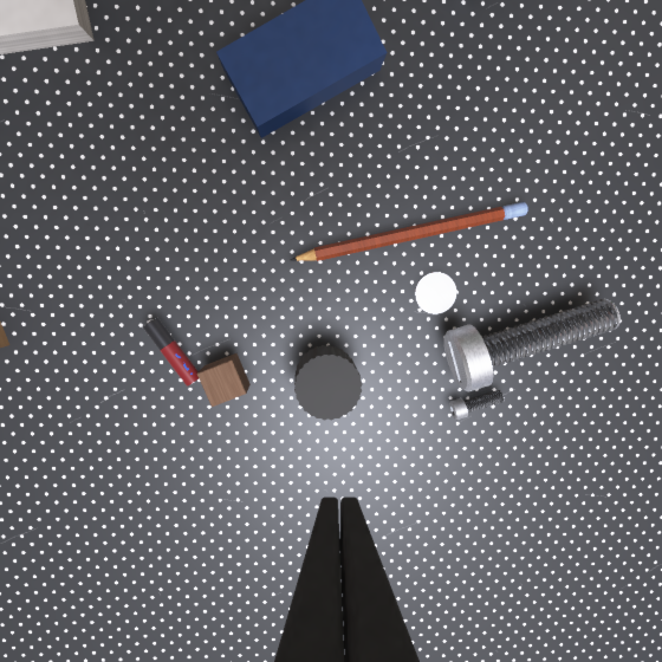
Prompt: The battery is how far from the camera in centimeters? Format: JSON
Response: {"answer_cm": 27}

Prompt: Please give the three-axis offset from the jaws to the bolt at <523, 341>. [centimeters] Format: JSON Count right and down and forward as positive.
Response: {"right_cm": 11, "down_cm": 0, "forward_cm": 16}

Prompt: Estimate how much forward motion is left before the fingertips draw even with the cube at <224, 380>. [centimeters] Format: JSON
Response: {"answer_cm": 15}

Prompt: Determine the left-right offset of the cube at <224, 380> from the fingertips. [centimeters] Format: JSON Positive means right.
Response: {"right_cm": -6}

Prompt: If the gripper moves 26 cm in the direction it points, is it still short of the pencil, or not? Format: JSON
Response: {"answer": false}

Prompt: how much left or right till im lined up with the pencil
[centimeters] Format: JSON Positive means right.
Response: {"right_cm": 5}

